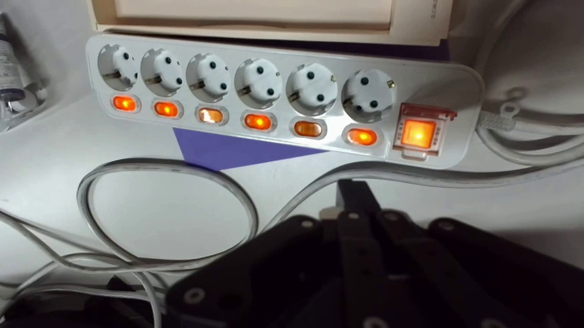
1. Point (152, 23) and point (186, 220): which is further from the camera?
point (186, 220)
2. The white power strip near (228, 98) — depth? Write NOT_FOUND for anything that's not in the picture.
approx. 11 inches
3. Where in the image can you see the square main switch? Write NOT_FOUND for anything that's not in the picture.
(419, 133)
